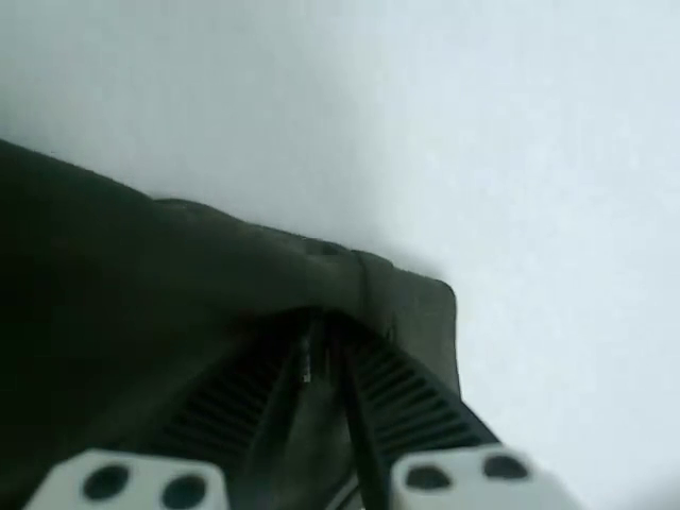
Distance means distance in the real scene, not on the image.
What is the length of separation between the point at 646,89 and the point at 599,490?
110 millimetres

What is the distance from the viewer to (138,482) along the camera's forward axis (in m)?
0.069

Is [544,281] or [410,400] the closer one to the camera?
[410,400]

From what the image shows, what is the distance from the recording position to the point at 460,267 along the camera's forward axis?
4.63 inches

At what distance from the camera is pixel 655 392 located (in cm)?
13.3

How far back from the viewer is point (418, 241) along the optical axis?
0.379ft

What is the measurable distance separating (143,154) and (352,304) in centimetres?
6.3

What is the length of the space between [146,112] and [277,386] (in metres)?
0.067

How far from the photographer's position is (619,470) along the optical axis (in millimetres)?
137

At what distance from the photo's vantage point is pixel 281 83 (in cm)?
10.6

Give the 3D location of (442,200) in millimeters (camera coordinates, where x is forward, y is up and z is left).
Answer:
(115, 13, -22)

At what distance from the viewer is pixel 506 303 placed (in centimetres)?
12.3

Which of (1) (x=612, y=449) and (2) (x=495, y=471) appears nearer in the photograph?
(2) (x=495, y=471)

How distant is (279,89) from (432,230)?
4.8cm

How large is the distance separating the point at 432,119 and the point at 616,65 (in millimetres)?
42

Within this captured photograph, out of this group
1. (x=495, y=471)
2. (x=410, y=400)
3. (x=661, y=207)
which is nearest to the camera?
(x=495, y=471)

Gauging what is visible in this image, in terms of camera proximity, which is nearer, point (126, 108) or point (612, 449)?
point (126, 108)

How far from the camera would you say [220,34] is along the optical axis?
10.3cm

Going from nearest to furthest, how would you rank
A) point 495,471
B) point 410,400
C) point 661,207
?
1. point 495,471
2. point 410,400
3. point 661,207

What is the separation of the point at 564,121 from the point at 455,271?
0.042m

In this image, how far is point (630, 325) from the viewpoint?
0.126 m

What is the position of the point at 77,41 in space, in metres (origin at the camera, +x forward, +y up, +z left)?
(0.103, 0.046, 0.059)

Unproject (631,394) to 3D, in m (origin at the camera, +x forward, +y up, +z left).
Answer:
(0.132, -0.038, -0.078)
